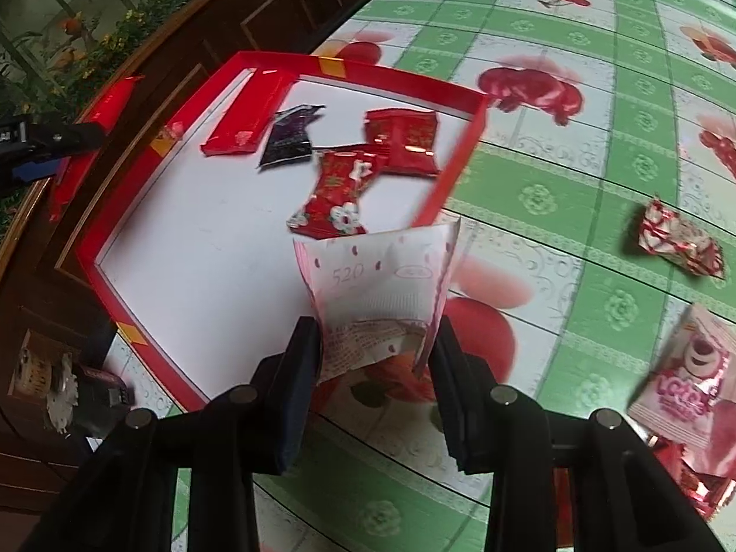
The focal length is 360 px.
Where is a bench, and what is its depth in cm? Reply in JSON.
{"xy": [583, 193], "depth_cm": 19.5}
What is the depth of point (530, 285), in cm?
18.0
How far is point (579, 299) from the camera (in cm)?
16.8
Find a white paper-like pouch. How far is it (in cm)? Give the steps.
Pixel: (380, 284)
Edges: (376, 233), (390, 356)
Size in the image = √((390 - 376)² + (356 - 233)²) = 124 px
True size ≈ 4.2 cm
Depth = focal length · true size / size in the image = 360 · 4.2 / 124 = 12.2 cm
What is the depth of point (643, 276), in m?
0.160
